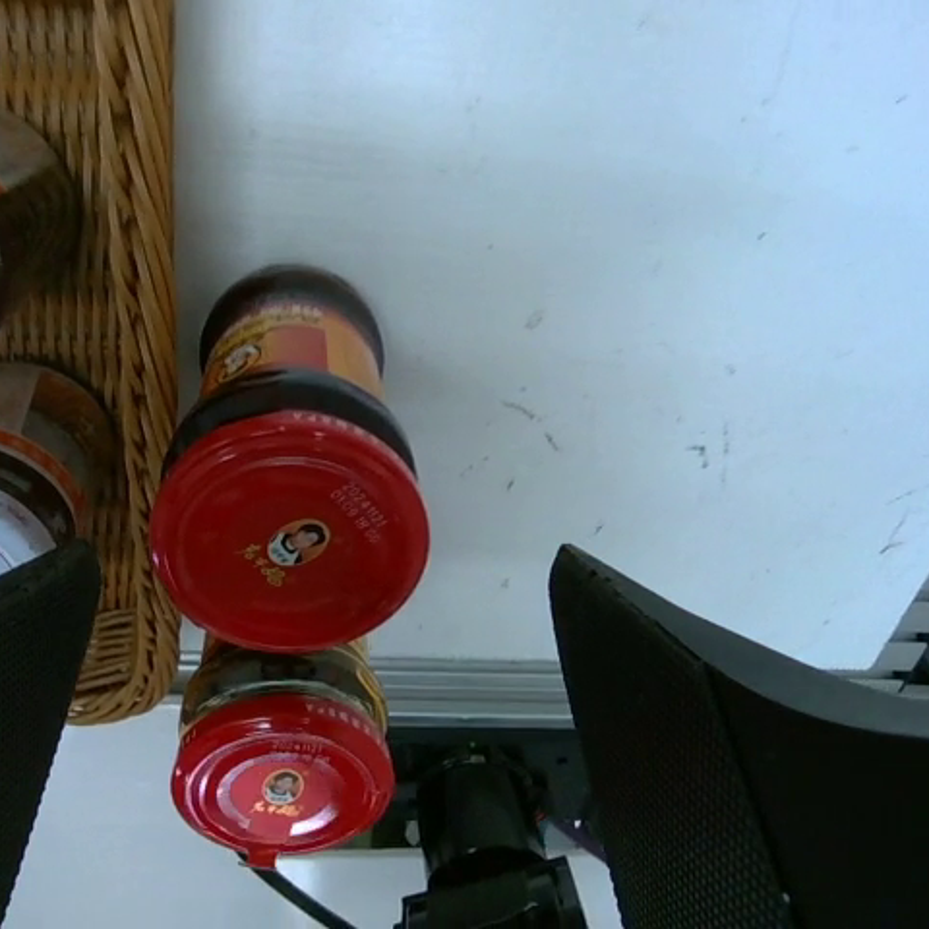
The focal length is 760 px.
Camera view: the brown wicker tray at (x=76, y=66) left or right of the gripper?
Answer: left
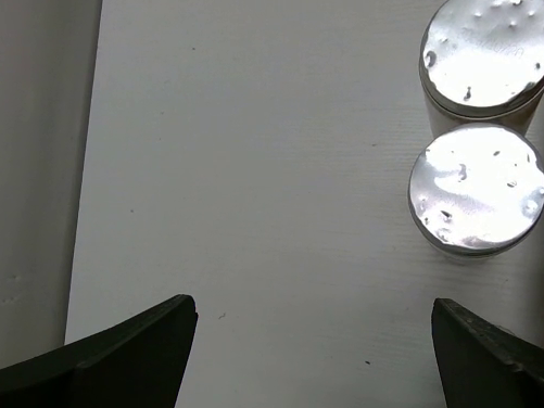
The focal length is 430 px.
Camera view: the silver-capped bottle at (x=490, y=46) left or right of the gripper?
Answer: right
